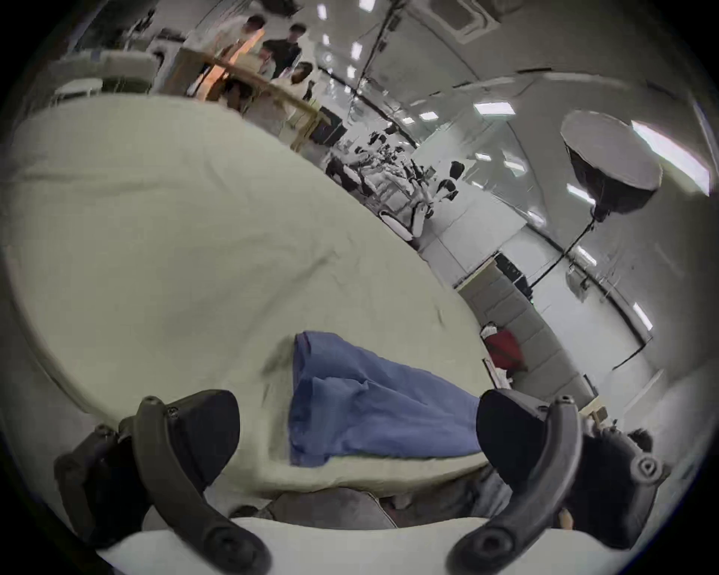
Is pixel (433, 144) less than 300 cm from the camera?

no

Guess how far pixel (290, 283) is from the lens. Round it. Reply in plain English.

About 26 cm.

Could you check which is nearer to the camera, pixel (470, 321) or pixel (442, 456)? Reply in plain English.

Pixel (442, 456) is in front.

Find the distance between pixel (453, 348) and the camera. Round it. Reply in plain English.

That's 55 cm.

quick check: pixel (388, 257) or pixel (392, 467) closer to cam? Reply in plain English.

pixel (392, 467)

Pixel (453, 348) is how far from pixel (442, 456)? Round it. Reply in plain English.

37 cm

